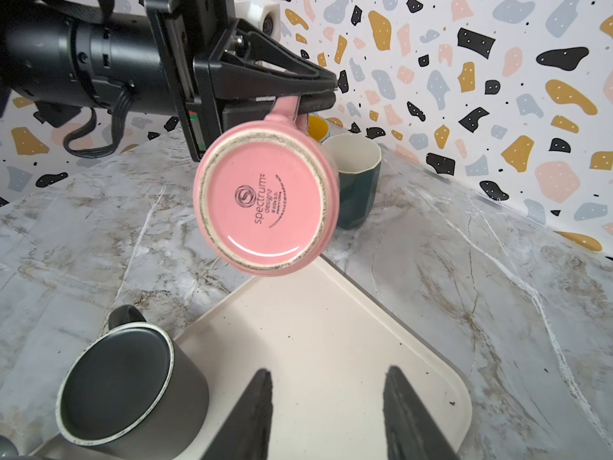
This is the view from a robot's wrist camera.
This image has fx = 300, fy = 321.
- Towing the pink mug located at column 266, row 179 and the teal mug located at column 353, row 152 away from the lens together, is the teal mug located at column 353, row 152 the trailing one?
= no
- Moving straight at a fixed speed, which of the teal mug located at column 353, row 152 or the pink mug located at column 266, row 179 would take the camera more seconds to touch?
= the teal mug
